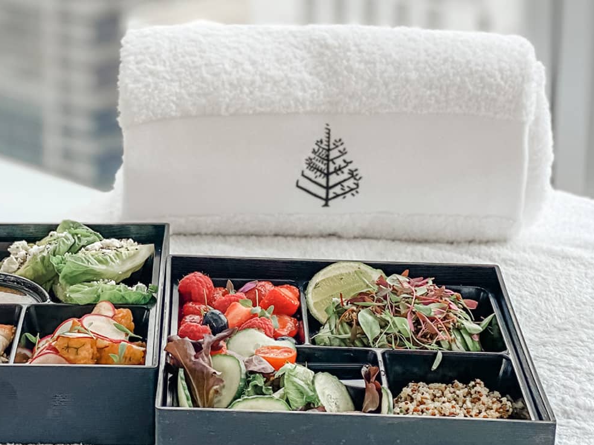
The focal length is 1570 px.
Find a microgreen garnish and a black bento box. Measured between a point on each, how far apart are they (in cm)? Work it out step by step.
Microgreen garnish: pixel (402, 317), depth ≈ 106.0 cm
Black bento box: pixel (364, 436), depth ≈ 95.5 cm
Difference across the image ≈ 7.9 cm
Depth difference = 106.0 − 95.5 = 10.5 cm
Total distance = √(difference across the image² + depth difference²) = √(7.9² + 10.5²) = 13.1 cm
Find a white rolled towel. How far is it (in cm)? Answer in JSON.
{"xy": [331, 129], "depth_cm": 127.4}
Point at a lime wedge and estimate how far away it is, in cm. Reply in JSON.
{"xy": [338, 284], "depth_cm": 110.9}
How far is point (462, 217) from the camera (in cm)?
129.7
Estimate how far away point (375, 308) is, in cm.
106.9
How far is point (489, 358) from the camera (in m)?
1.02
